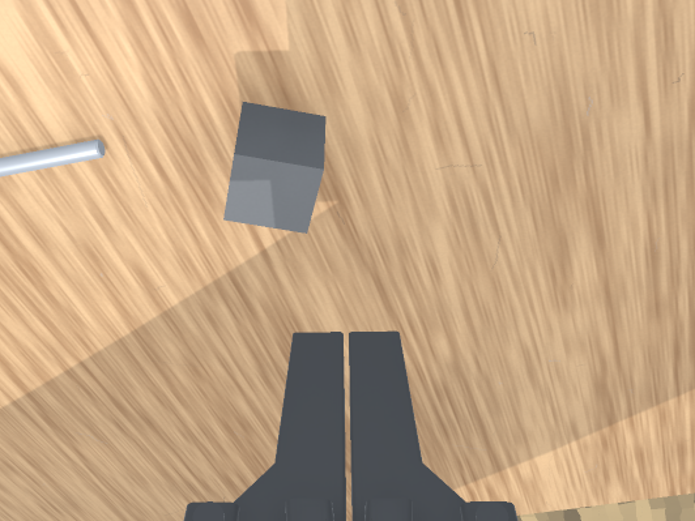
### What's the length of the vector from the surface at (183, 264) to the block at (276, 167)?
0.063 m.

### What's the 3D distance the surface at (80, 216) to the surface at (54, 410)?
0.097 m.

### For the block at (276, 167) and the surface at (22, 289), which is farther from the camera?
The surface at (22, 289).

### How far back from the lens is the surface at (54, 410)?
0.282 m.

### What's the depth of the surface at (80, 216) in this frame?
0.216 m.

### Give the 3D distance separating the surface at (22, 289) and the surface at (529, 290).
0.148 m.

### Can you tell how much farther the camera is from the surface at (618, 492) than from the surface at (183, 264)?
0.088 m.

